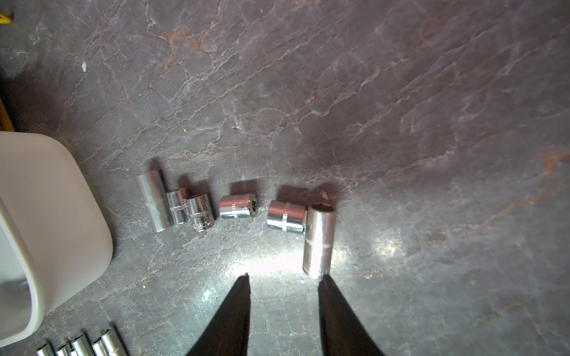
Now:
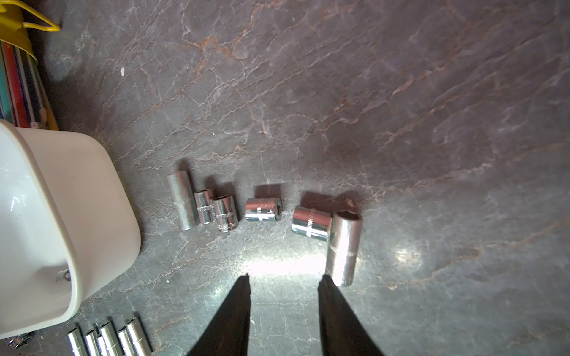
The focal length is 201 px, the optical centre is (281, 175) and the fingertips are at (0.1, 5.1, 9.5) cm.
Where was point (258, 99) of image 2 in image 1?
[229, 93]
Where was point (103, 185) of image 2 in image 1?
[67, 188]
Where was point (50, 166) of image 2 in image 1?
[2, 170]
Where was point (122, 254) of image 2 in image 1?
[91, 261]
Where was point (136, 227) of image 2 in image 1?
[107, 232]
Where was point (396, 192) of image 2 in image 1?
[368, 183]
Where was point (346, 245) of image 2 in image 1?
[321, 237]
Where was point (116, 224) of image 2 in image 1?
[83, 230]
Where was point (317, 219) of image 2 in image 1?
[292, 213]
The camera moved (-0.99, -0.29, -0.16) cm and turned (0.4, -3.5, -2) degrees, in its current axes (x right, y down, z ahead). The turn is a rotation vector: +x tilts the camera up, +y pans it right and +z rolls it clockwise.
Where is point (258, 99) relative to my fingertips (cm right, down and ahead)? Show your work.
Match in image 1: (229, 93)
Lens distortion: small
Without the rotation = (229, 93) rotated by (-0.4, 3.5, 2) degrees = (245, 94)
Shift in x = 245 - 258 = -13 px
Pixels from centre = 245 - 281 = -36 px
Depth = (focal length * move right - pixels from centre * move ahead) / shift = (201 * (-0.99) - (-36) * (-0.16)) / (-13) = (-198.99 - 5.76) / (-13) = -204.75 / (-13) = 15.8 cm
Right of the camera ≈ -1.8 cm
Down from the camera ≈ -5.6 cm
Offset = (right, down, depth) - fingertips = (-1.8, -5.6, 15.8) - (0.1, 5.1, 9.5) = (-1.9, -10.7, 6.3) cm
Between the fingers? no
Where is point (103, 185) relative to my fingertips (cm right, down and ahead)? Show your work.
Match in image 1: (67, 188)
Lens distortion: small
Without the rotation = (67, 188) rotated by (-0.4, 3.5, 2) degrees = (91, 182)
Shift in x = 91 - 103 = -12 px
Pixels from centre = 91 - 281 = -190 px
Depth = (focal length * move right - pixels from centre * move ahead) / shift = (201 * (-0.99) - (-190) * (-0.16)) / (-12) = (-198.99 - 30.4) / (-12) = -229.39 / (-12) = 19.1 cm
Right of the camera = (x - centre x) * depth / focal length = (103 - 281) * 19.1 / 201 = -16.9 cm
Down from the camera = (y - centre y) * depth / focal length = (185 - 175) * 19.1 / 201 = 1.0 cm
Offset = (right, down, depth) - fingertips = (-16.9, 1.0, 19.1) - (0.1, 5.1, 9.5) = (-17.0, -4.1, 9.6) cm
Between the fingers? no
